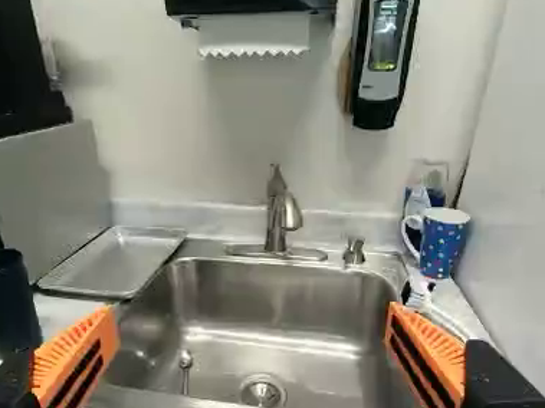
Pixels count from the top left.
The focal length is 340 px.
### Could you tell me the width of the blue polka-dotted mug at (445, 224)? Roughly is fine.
13 cm

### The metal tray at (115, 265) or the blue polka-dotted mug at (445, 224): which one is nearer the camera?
the blue polka-dotted mug

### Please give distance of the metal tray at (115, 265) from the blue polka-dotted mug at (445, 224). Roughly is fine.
75 cm

